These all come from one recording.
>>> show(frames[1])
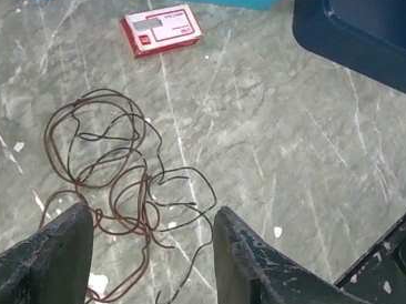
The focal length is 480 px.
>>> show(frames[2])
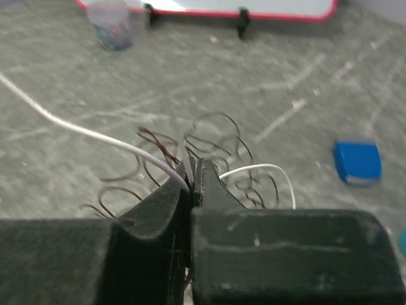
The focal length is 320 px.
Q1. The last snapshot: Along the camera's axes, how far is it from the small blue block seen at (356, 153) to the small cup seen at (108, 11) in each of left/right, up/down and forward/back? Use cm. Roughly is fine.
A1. Left: 30 centimetres, up: 19 centimetres, forward: 12 centimetres.

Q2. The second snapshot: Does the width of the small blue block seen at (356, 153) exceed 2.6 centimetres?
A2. Yes.

